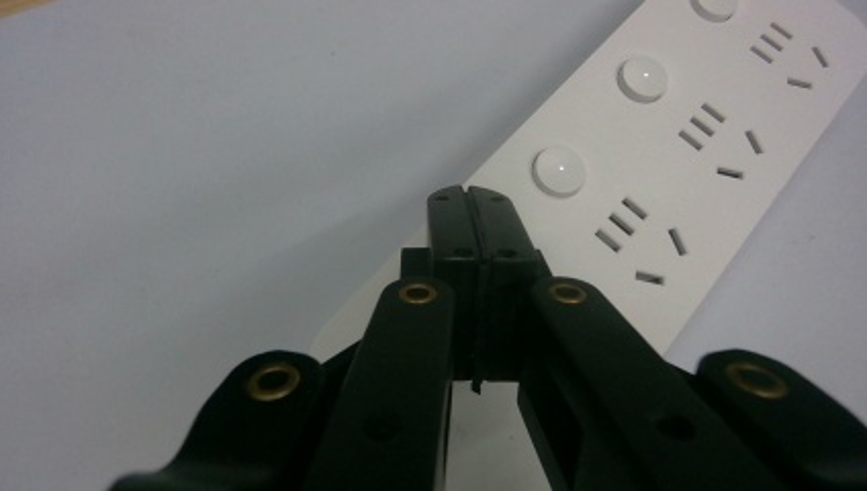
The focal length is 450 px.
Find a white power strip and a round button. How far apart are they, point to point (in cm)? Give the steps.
White power strip: at (706, 154), depth ~ 12.8 cm
Round button: at (559, 172), depth ~ 12.1 cm
Difference across the image ~ 4.5 cm
Depth difference = 12.8 - 12.1 = 0.7 cm
Distance = sqrt(difference across the image**2 + depth difference**2) = sqrt(4.5**2 + 0.7**2) = 4.6 cm
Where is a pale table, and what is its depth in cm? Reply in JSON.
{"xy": [205, 154], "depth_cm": 15.0}
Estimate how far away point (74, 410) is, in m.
0.13
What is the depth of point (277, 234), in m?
0.14
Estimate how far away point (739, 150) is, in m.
0.13
